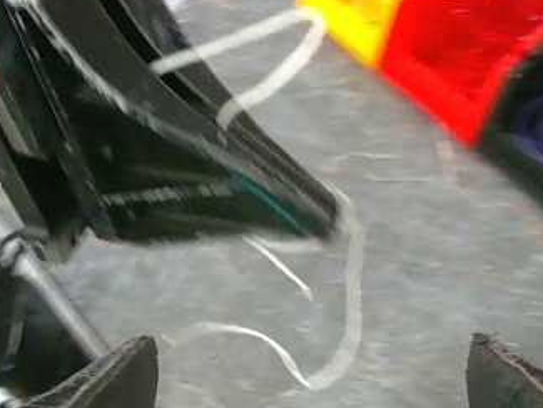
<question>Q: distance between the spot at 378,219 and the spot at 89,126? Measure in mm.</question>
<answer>346 millimetres.</answer>
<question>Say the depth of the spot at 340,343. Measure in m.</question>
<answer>0.481 metres.</answer>
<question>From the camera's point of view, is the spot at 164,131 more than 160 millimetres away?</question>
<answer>Yes.</answer>
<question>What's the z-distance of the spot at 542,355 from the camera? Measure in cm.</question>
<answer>42.3 centimetres.</answer>
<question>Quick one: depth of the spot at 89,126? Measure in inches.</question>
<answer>8.3 inches.</answer>
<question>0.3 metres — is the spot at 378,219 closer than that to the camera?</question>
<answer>No.</answer>
